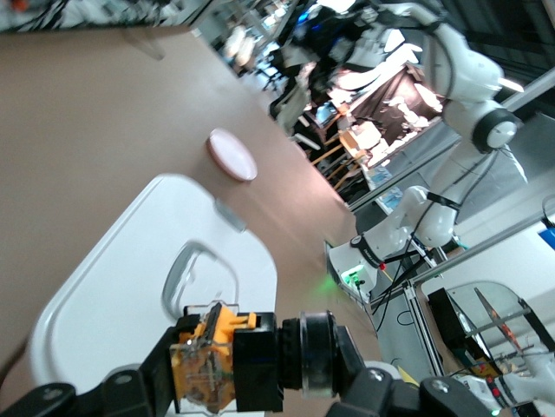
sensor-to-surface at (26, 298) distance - 387 mm.
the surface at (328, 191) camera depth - 1751 mm.
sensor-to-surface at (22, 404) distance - 99 mm.
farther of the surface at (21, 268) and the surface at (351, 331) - The surface at (351, 331).
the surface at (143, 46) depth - 1025 mm.
